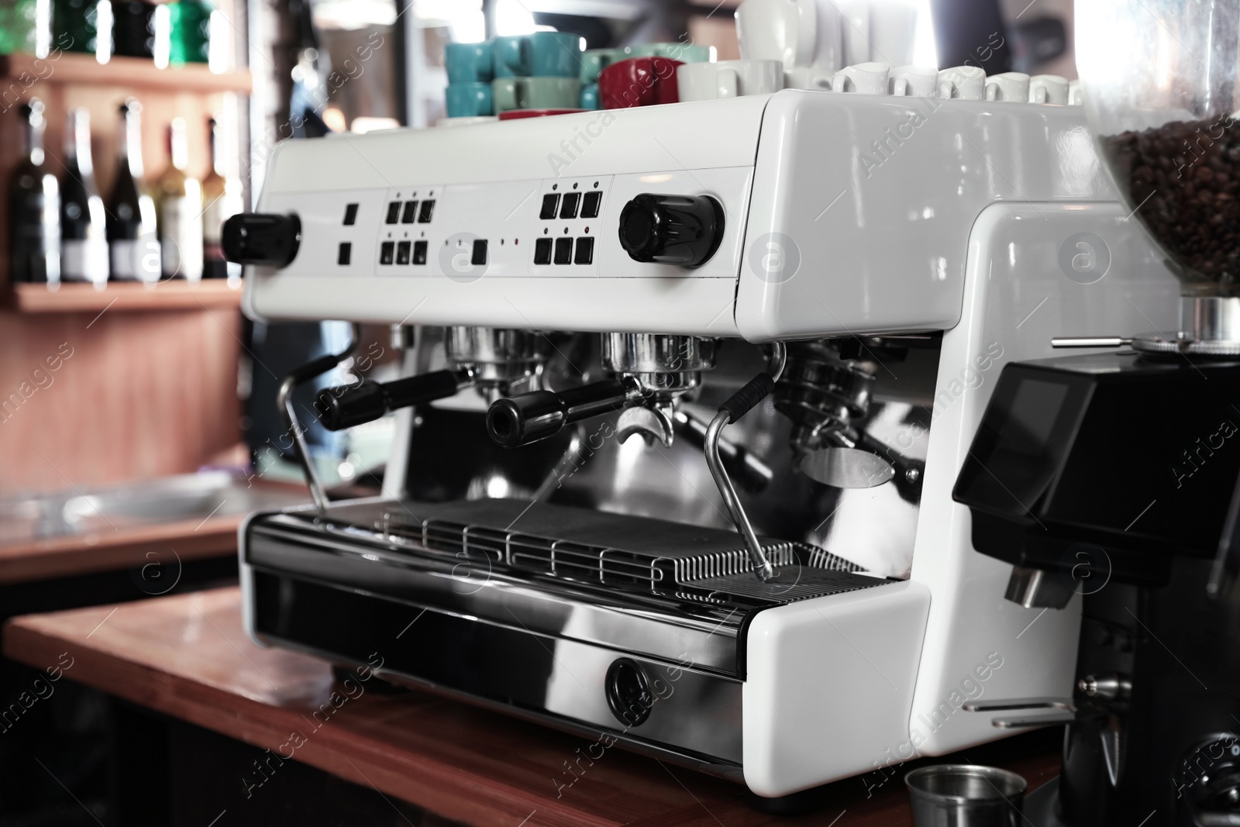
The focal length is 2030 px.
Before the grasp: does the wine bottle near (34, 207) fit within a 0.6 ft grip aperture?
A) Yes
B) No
A)
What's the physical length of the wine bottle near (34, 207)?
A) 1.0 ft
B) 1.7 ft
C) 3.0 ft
A)
